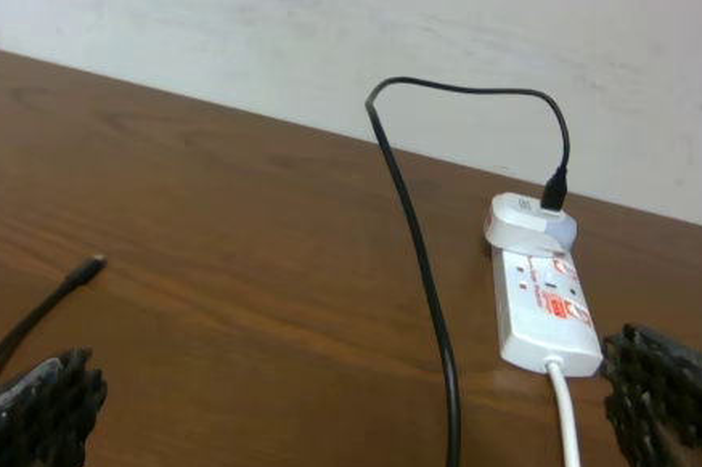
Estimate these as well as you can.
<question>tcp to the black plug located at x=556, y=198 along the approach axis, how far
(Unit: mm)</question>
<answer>323 millimeters.</answer>
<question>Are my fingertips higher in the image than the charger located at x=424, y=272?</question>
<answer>No.</answer>
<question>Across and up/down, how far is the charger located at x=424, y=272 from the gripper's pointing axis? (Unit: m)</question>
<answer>Right 0.070 meters and down 0.158 meters.</answer>
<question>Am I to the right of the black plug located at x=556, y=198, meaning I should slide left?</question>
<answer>No.</answer>
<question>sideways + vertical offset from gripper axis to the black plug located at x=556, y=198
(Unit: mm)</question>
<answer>Right 183 millimeters and down 111 millimeters.</answer>
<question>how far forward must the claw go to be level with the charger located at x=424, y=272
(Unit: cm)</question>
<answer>28.3 centimeters.</answer>
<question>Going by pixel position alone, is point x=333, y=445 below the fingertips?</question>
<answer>Yes.</answer>
